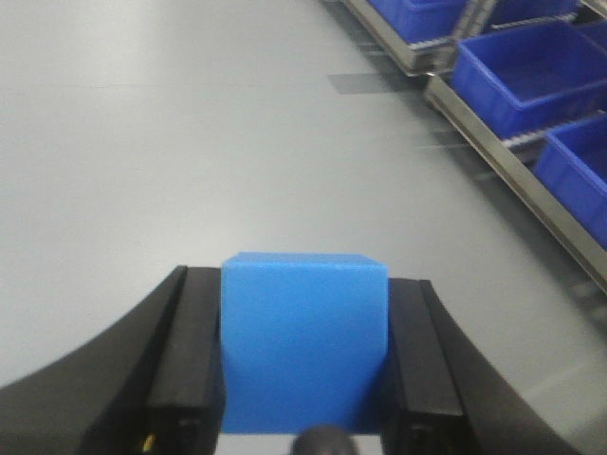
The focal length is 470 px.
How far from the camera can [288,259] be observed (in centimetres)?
10.4

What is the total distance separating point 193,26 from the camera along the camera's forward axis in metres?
2.132

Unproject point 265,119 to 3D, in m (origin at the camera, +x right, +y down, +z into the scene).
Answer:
(-0.093, -0.300, 1.583)

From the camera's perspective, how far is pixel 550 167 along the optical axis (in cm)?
166.7

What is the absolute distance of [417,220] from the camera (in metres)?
1.575

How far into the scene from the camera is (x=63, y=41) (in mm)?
1686

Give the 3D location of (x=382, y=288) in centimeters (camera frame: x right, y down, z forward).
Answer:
(1.9, 1.7, 9.8)

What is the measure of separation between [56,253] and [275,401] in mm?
1141

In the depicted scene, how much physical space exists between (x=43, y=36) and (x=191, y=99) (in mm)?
744

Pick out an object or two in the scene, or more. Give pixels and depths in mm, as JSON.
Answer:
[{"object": "blue block", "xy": [303, 346], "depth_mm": 97}]

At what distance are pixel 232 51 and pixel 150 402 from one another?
1892 millimetres

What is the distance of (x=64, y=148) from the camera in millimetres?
1321

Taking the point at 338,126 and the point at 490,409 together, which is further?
the point at 338,126

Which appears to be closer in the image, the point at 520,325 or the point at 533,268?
the point at 520,325

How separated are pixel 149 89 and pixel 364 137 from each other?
2.445 ft

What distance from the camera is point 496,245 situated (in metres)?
1.621

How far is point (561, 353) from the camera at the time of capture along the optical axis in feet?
4.581

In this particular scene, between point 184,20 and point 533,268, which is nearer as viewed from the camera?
point 533,268
